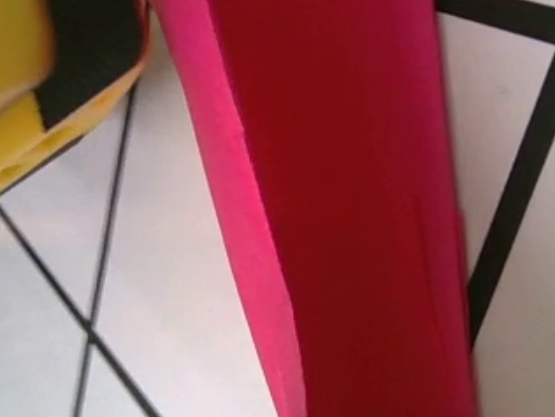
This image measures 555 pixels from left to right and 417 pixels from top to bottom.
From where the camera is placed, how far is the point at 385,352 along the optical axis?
91mm

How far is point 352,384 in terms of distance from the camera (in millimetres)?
92

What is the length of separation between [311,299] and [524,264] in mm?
28

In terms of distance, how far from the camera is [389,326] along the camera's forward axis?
0.299 feet

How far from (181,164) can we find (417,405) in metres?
0.074

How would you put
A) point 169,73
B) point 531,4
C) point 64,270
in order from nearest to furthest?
point 531,4 < point 169,73 < point 64,270

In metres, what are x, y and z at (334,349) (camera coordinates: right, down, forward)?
(0.008, 0.019, 0.093)

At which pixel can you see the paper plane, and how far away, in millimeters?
(329,58), 94 millimeters

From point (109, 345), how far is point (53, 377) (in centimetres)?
4.1

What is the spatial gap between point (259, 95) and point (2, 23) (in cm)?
3.4

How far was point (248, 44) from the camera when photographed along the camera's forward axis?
9.6 cm

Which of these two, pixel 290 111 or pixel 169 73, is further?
pixel 169 73

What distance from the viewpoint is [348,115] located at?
0.307ft

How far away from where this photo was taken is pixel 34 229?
0.210 m

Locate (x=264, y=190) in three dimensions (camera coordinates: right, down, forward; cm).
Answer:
(-0.2, -0.2, 9.5)

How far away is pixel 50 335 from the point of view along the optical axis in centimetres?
20.2

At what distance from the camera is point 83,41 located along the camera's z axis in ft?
0.321
